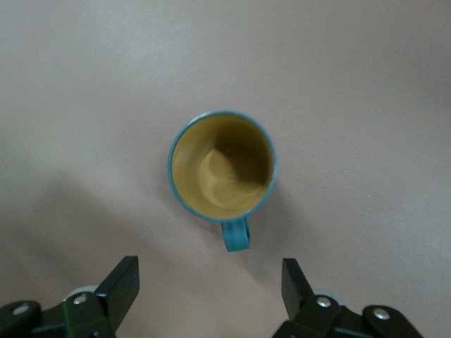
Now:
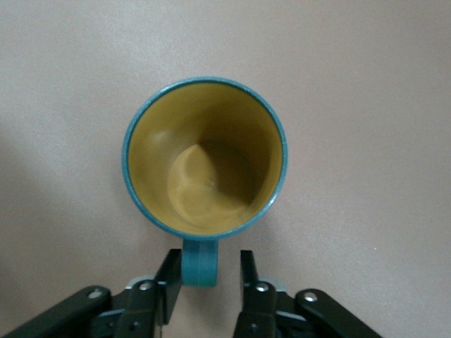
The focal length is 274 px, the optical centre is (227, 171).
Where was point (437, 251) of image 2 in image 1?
[421, 185]
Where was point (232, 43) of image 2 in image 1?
[221, 58]
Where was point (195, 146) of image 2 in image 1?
[213, 150]
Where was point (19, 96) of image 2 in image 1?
[76, 145]
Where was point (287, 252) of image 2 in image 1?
[300, 213]
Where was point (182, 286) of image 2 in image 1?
[229, 254]
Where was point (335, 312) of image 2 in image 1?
on the gripper
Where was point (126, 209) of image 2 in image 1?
[175, 209]
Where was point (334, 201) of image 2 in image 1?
[330, 166]
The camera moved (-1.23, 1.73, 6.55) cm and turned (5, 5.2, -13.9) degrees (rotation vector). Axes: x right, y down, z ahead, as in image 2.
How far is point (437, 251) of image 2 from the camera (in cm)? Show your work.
Match in image 1: (421, 185)
Lens distortion: small
With the camera's turn undone = (421, 185) rotated by (-5, -5.2, 13.9) degrees = (377, 249)
Shift in x = 377 - 437 = -60 px
Pixels from centre = 377 - 227 = 150 px
Depth = (focal length · move right - pixels from centre · move ahead) / shift = (274 · (-1.23) - 150 · 6.55) / (-60) = (-337.02 - 982.5) / (-60) = -1319.52 / (-60) = 22.0 cm
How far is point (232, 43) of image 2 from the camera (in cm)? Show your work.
Match in image 1: (221, 58)
Lens distortion: small
With the camera's turn undone = (221, 58) rotated by (-5, -5.2, 13.9) degrees = (221, 84)
Shift in y = 84 - 43 = 41 px
Pixels from centre = 84 - 171 = -87 px
Depth = (focal length · move down - pixels from centre · move ahead) / shift = (274 · 1.73 - (-87) · 6.55) / 41 = (474.02 - (-569.85)) / 41 = 1043.87 / 41 = 25.5 cm
